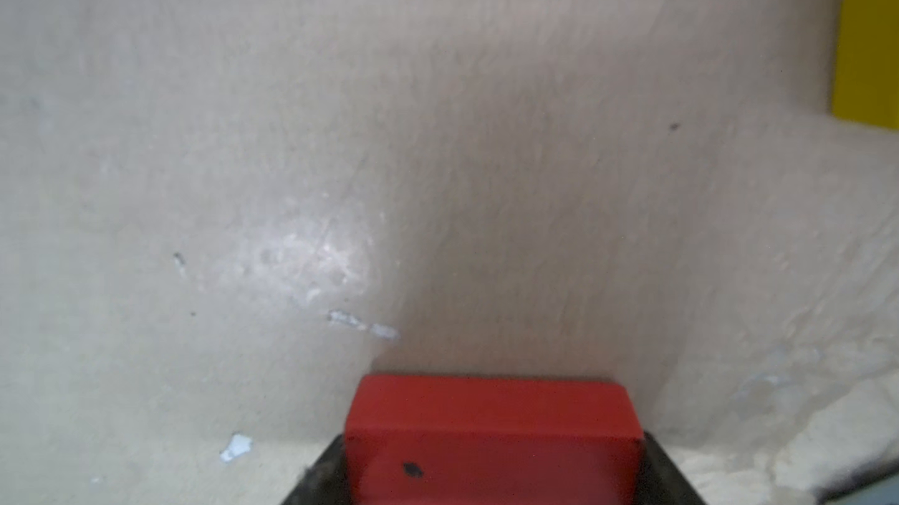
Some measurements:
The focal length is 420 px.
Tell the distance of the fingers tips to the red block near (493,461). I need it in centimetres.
1.1 cm
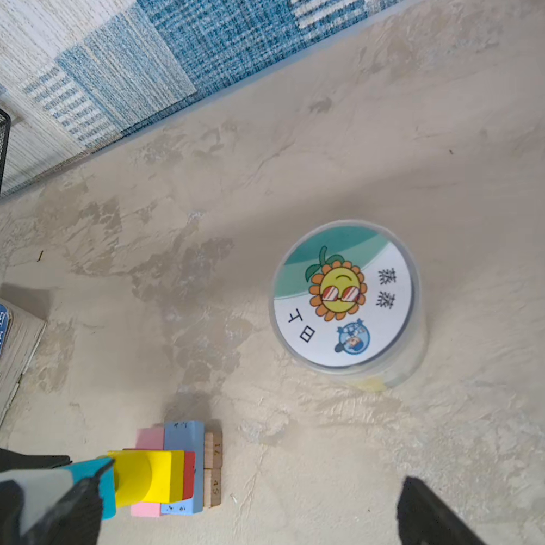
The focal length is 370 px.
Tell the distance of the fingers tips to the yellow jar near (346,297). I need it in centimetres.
12.5 cm
